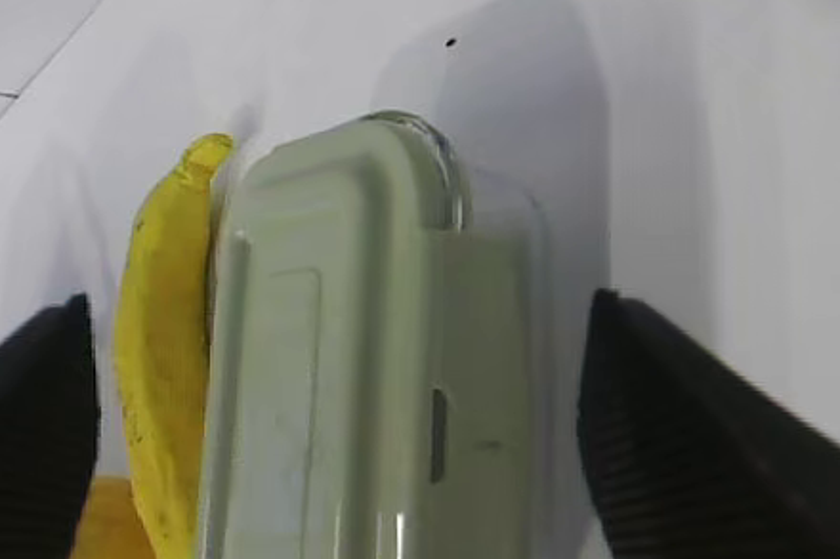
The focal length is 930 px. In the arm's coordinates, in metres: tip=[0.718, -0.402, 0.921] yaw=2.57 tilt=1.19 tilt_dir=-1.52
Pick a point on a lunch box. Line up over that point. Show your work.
Lunch box: at (359, 422)
Where the gripper would land: (803, 423)
Error right in the picture ≈ -0.067 m
Error up in the picture ≈ 0.004 m
Picture right, in the arm's axes = (cos(yaw), sin(yaw)) = (cos(2.57), sin(2.57)) = (-0.841, 0.541)
Picture up, in the arm's axes = (-sin(yaw), cos(yaw)) = (-0.541, -0.841)
Move = error right * picture right + error up * picture up = -0.067 * (-0.841, 0.541) + 0.004 * (-0.541, -0.841) = (0.054, -0.040) m
Goal = tip + move = (0.718, -0.402) + (0.054, -0.040) = (0.772, -0.442) m
Length of the move = sqrt(0.054^2 + (-0.040)^2) = 0.067 m
Lined up before the move (within 0.02 m)? 0.067 >= 0.02, so no
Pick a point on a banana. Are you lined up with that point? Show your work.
Banana: at (165, 346)
Where the gripper would land: (803, 423)
Error right in the picture ≈ -0.256 m
Error up in the picture ≈ 0.064 m
Picture right, in the arm's axes = (cos(yaw), sin(yaw)) = (cos(2.57), sin(2.57)) = (-0.841, 0.541)
Picture up, in the arm's axes = (-sin(yaw), cos(yaw)) = (-0.541, -0.841)
Move = error right * picture right + error up * picture up = -0.256 * (-0.841, 0.541) + 0.064 * (-0.541, -0.841) = (0.181, -0.192) m
Goal = tip + move = (0.718, -0.402) + (0.181, -0.192) = (0.899, -0.594) m
Length of the move = sqrt(0.181^2 + (-0.192)^2) = 0.264 m
Lined up (within 0.02 m)? 0.264 >= 0.02, so no
